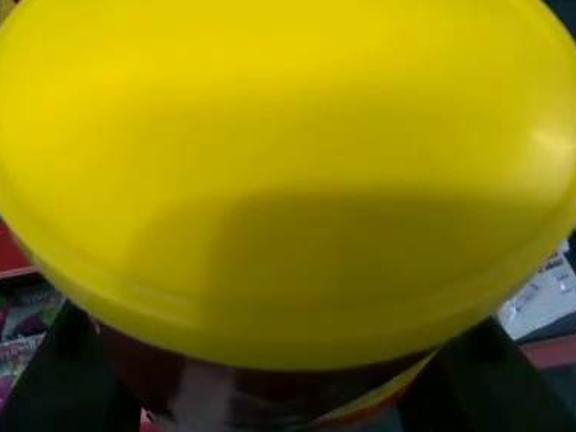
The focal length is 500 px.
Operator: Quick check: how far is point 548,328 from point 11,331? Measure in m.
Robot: 0.764 m.
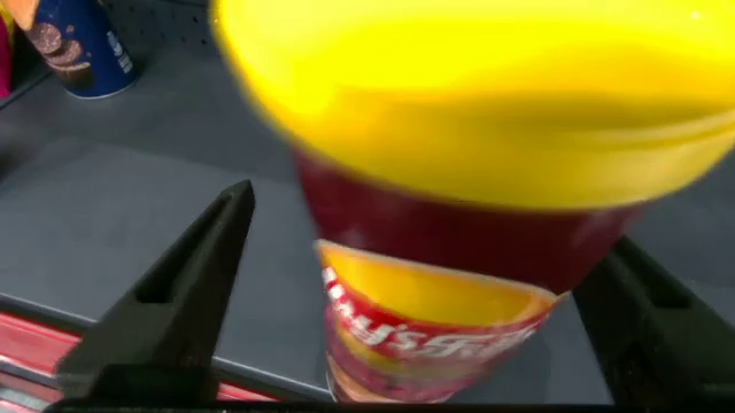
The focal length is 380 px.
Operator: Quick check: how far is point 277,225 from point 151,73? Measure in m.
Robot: 0.234 m.
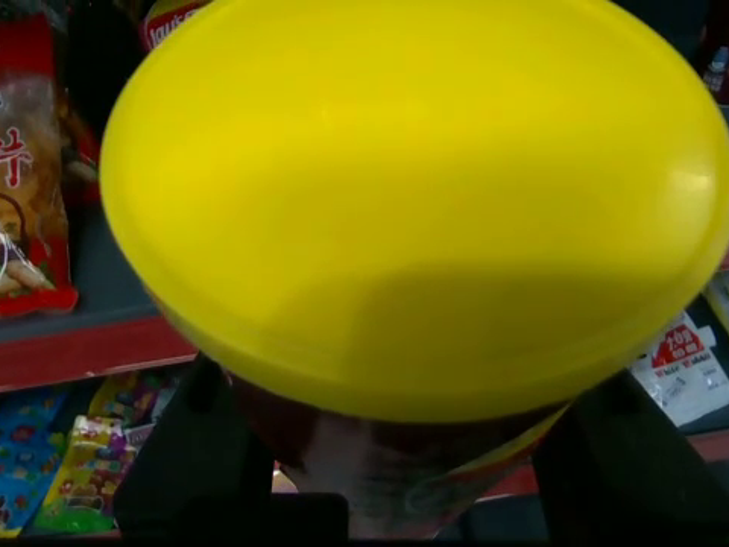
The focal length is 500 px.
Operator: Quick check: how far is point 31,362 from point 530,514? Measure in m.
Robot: 0.914 m.
